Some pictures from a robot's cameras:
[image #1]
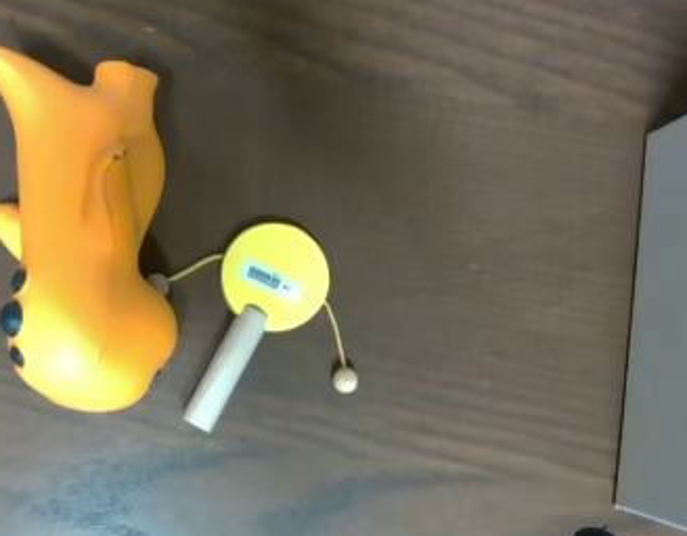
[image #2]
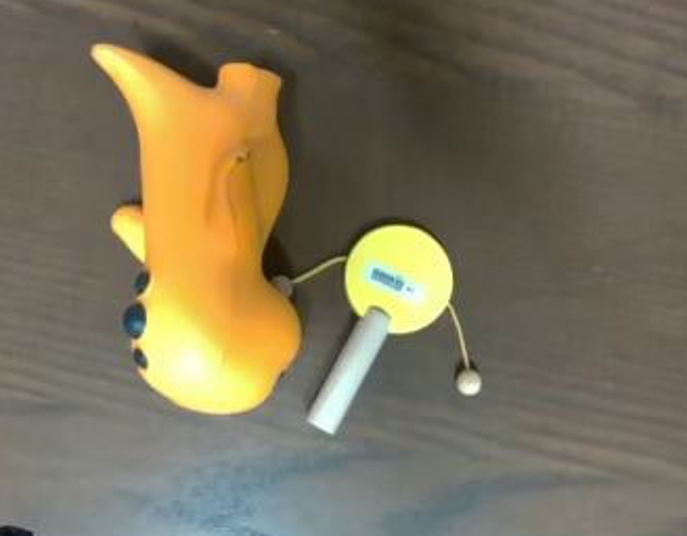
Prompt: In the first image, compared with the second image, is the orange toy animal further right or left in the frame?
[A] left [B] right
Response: [A]

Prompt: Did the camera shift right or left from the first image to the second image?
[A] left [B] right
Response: [A]

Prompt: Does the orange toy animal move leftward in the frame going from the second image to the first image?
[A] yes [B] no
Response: [A]

